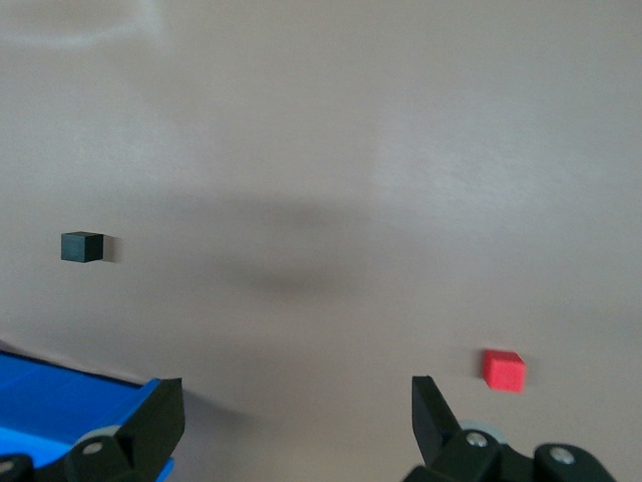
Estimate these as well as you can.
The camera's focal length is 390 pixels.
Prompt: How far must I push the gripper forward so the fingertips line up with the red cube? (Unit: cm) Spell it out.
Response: twenty-six centimetres

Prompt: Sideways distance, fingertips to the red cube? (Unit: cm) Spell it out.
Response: right twenty-two centimetres

